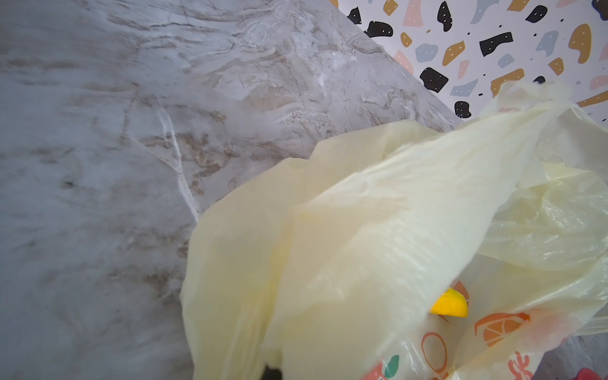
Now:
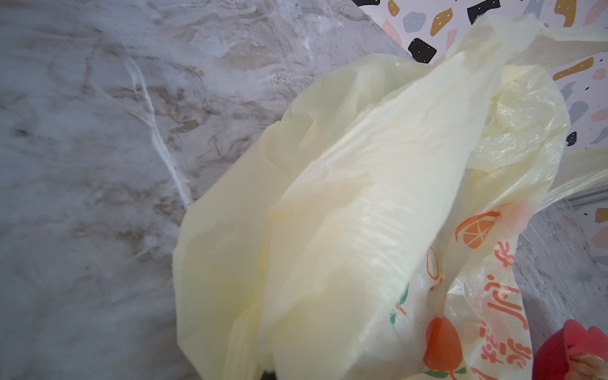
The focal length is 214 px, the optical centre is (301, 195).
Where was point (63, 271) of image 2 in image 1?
[98, 314]
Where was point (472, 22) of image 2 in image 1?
[484, 54]
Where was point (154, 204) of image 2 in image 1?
[178, 247]
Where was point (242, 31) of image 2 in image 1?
[261, 73]
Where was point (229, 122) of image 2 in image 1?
[248, 163]
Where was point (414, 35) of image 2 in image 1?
[426, 64]
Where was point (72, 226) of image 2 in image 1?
[107, 271]
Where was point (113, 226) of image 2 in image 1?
[141, 270]
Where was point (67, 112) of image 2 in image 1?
[107, 163]
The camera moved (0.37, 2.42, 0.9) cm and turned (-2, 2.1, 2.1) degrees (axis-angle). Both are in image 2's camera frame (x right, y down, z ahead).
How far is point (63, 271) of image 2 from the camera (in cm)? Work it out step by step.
Same point in image 1: (98, 314)
Lens distortion: small, but non-square pixels can throw off triangulation
Estimated depth ≈ 9.7 cm
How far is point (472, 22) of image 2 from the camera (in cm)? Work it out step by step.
Same point in image 1: (484, 54)
Lens distortion: small, but non-square pixels can throw off triangulation
Estimated depth ≈ 37.8 cm
